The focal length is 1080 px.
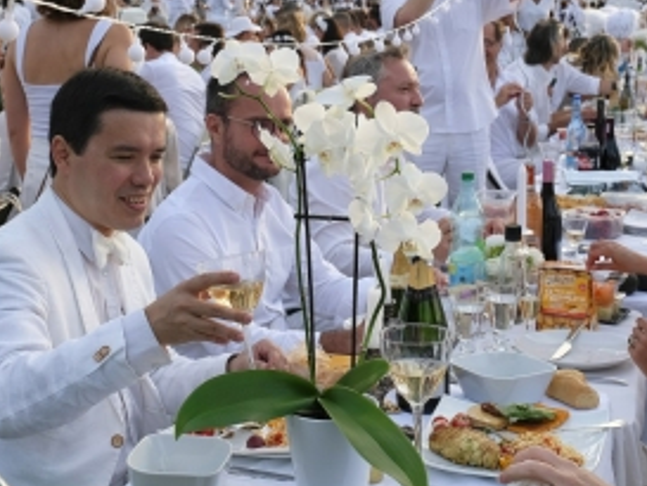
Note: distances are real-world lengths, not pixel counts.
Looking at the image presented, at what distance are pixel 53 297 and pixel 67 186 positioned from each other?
25cm

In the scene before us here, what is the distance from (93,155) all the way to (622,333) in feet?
4.97

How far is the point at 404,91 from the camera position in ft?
12.9

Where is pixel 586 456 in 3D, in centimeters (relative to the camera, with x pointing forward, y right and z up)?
(207, 49, -39)

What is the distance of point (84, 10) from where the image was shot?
4262 mm

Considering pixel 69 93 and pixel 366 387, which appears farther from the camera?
pixel 69 93

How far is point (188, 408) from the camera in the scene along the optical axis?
1615 millimetres

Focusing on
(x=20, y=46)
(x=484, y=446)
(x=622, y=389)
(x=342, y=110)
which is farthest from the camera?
(x=20, y=46)

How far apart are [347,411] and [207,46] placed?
30.0ft

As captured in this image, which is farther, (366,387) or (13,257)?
(13,257)

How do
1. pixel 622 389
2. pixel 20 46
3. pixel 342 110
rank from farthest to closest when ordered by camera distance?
pixel 20 46 > pixel 622 389 > pixel 342 110

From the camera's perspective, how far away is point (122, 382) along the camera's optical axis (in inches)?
74.5

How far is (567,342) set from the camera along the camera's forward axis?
2.74 metres

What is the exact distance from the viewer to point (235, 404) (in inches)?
64.9

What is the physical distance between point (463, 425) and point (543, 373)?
0.97ft

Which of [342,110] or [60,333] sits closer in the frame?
[342,110]

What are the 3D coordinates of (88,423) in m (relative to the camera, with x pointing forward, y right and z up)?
(2.15, -0.46, -0.35)

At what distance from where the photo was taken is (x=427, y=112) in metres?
5.47

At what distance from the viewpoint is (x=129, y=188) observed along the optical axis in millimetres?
2219

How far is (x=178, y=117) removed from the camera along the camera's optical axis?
271 inches

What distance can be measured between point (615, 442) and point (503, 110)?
183 inches

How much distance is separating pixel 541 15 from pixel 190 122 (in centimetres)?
463

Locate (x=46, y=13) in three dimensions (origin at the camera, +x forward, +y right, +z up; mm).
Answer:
(4055, -1060, 877)
